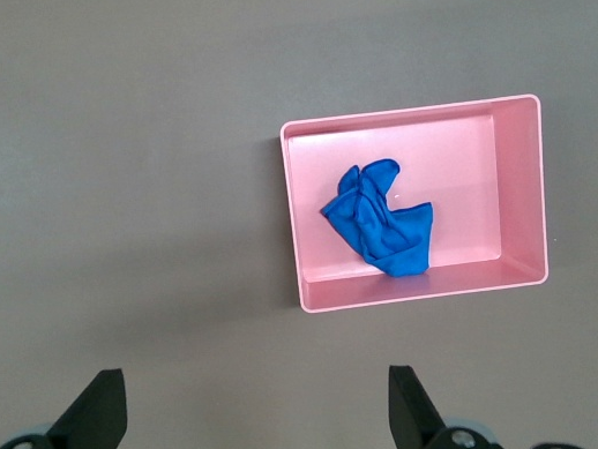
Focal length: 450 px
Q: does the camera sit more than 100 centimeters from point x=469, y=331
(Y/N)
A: N
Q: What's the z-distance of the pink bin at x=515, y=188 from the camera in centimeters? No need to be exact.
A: 61
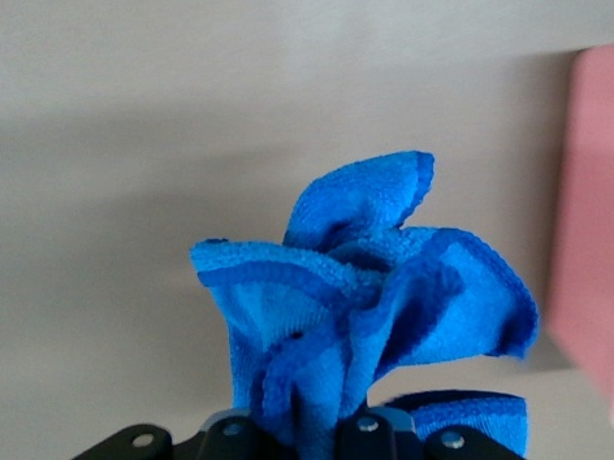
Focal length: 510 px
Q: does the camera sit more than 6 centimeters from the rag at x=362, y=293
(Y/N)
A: Y
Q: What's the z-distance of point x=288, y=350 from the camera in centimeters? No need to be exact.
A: 13
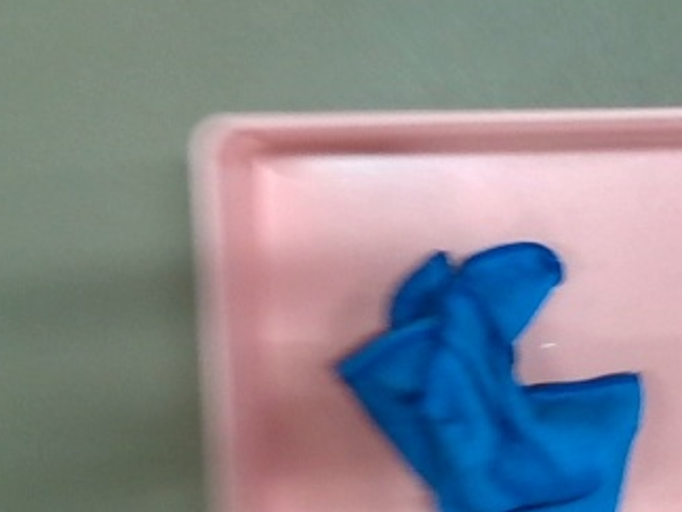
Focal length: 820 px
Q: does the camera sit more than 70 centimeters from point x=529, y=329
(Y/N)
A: N
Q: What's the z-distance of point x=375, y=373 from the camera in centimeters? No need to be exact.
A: 41
